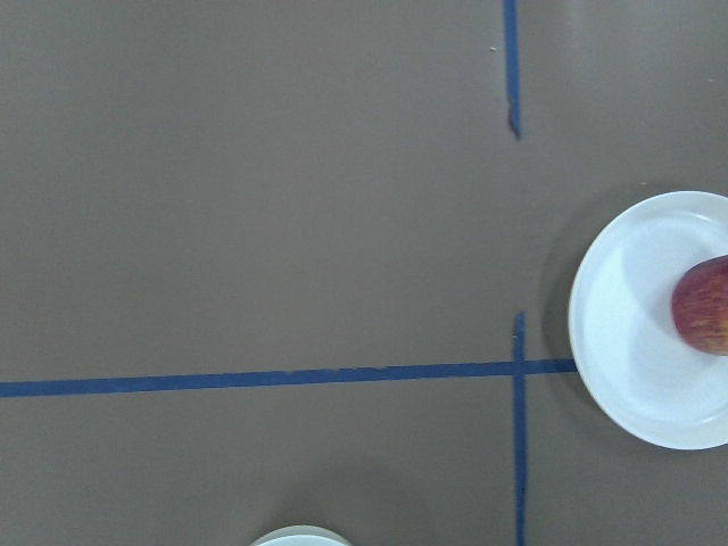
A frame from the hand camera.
[INFO] the apple at x=703, y=304 depth from viewpoint: 35 cm
[INFO] point x=373, y=253 depth from viewpoint: 36 cm
[INFO] point x=480, y=54 depth from viewpoint: 36 cm
[INFO] point x=679, y=35 depth from viewpoint: 37 cm
[INFO] point x=82, y=76 depth from viewpoint: 35 cm
[INFO] point x=473, y=81 depth from viewpoint: 36 cm
